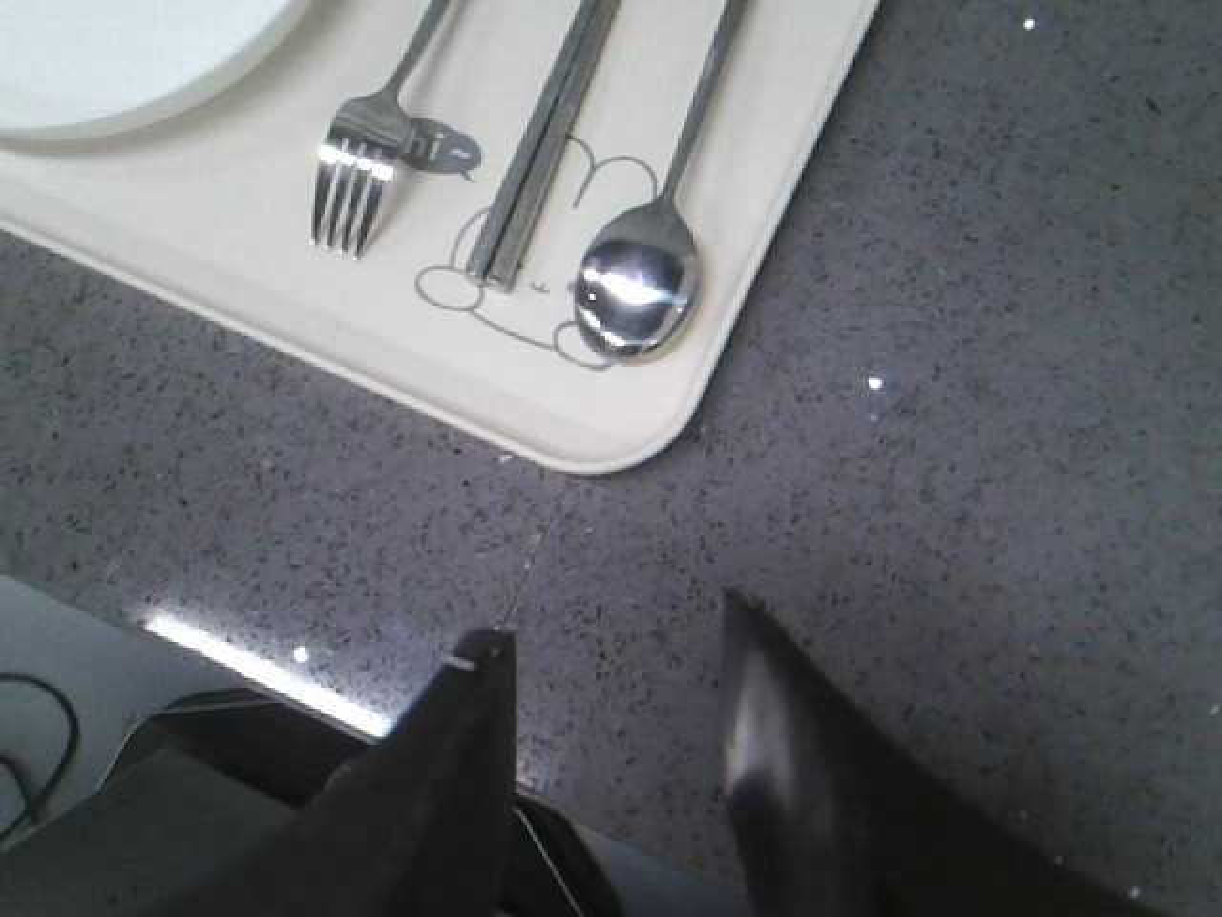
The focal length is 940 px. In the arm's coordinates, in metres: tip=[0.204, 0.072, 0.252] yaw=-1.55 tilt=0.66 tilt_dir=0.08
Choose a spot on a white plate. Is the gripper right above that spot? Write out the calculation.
White plate: at (90, 67)
Where the gripper would land: (650, 713)
Error right in the picture ≈ -0.180 m
Error up in the picture ≈ 0.209 m
Picture right, in the arm's axes = (cos(yaw), sin(yaw)) = (cos(-1.55), sin(-1.55)) = (0.021, -1.000)
Picture up, in the arm's axes = (-sin(yaw), cos(yaw)) = (1.000, 0.021)
Move = error right × picture right + error up × picture up = -0.180 × (0.021, -1.000) + 0.209 × (1.000, 0.021) = (0.205, 0.184) m
Target = tip + move = (0.204, 0.072) + (0.205, 0.184) = (0.409, 0.256) m
Distance to move = √(0.205² + 0.184²) = 0.275 m
Lined up (within 0.02 m)? 0.275 ≥ 0.02, so no
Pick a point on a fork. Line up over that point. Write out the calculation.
Fork: at (371, 132)
Where the gripper would land: (650, 713)
Error right in the picture ≈ -0.082 m
Error up in the picture ≈ 0.177 m
Picture right, in the arm's axes = (cos(yaw), sin(yaw)) = (cos(-1.55), sin(-1.55)) = (0.021, -1.000)
Picture up, in the arm's axes = (-sin(yaw), cos(yaw)) = (1.000, 0.021)
Move = error right × picture right + error up × picture up = -0.082 × (0.021, -1.000) + 0.177 × (1.000, 0.021) = (0.175, 0.086) m
Target = tip + move = (0.204, 0.072) + (0.175, 0.086) = (0.379, 0.158) m
Distance to move = √(0.175² + 0.086²) = 0.195 m
Lined up to begin with (within 0.02 m)? 0.195 ≥ 0.02, so no
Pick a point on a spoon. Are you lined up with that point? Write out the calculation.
Spoon: at (638, 276)
Where the gripper would land: (650, 713)
Error right in the picture ≈ 0.001 m
Error up in the picture ≈ 0.127 m
Picture right, in the arm's axes = (cos(yaw), sin(yaw)) = (cos(-1.55), sin(-1.55)) = (0.021, -1.000)
Picture up, in the arm's axes = (-sin(yaw), cos(yaw)) = (1.000, 0.021)
Move = error right × picture right + error up × picture up = 0.001 × (0.021, -1.000) + 0.127 × (1.000, 0.021) = (0.127, 0.002) m
Target = tip + move = (0.204, 0.072) + (0.127, 0.002) = (0.331, 0.074) m
Distance to move = √(0.127² + 0.002²) = 0.127 m
Lined up (within 0.02 m)? 0.127 ≥ 0.02, so no
